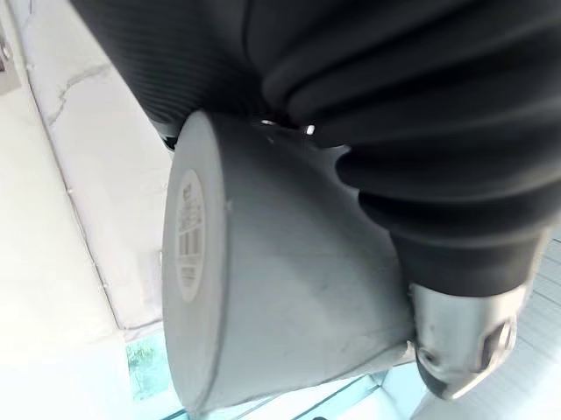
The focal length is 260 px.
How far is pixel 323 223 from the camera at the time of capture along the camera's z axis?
0.071 metres

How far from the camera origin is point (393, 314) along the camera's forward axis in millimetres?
77

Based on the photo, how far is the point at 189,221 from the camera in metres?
0.080

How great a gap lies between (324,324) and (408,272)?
2.7 cm

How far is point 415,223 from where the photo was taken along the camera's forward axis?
0.060m

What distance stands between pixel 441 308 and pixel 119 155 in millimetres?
617

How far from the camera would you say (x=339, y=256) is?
71 mm

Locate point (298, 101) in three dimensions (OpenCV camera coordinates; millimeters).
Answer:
(2, -27, 62)

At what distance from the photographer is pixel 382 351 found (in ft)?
0.258

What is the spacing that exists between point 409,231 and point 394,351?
0.136ft

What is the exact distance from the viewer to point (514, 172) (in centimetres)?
4.7

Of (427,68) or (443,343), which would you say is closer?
(427,68)

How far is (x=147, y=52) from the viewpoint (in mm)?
68

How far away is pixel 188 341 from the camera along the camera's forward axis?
76 mm

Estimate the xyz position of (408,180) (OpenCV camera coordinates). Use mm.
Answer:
(25, -8, 55)

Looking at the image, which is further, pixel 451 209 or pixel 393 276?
pixel 393 276

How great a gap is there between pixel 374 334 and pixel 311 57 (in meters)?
0.072

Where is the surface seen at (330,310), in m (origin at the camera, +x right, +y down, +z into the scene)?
(0.011, 0.024, 0.070)

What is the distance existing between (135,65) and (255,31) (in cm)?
3.8

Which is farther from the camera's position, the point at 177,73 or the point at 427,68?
the point at 177,73

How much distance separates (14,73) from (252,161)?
57.6 centimetres
